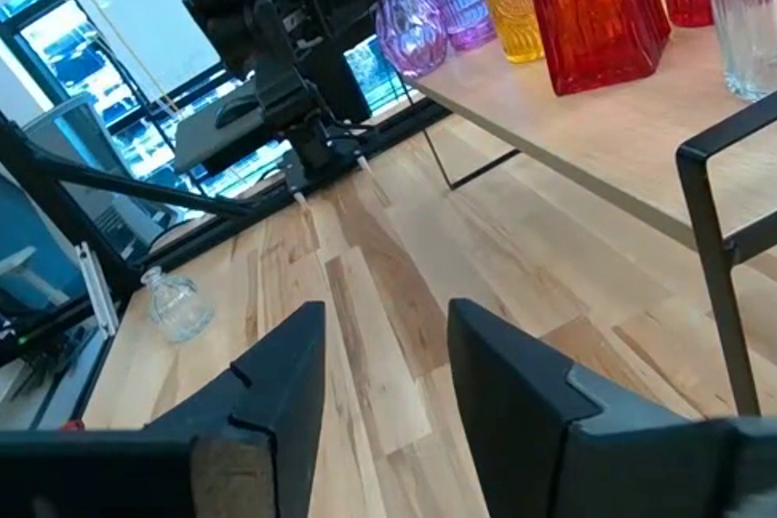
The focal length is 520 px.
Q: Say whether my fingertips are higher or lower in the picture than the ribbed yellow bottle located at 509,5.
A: lower
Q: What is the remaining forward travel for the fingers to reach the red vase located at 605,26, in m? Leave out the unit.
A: 0.188
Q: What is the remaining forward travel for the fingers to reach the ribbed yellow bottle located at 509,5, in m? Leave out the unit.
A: 0.286
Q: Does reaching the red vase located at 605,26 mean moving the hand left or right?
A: right
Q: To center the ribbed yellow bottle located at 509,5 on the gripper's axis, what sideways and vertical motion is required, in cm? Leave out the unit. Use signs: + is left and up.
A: [-10.4, 7.8]
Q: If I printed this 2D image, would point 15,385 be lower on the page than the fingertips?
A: yes
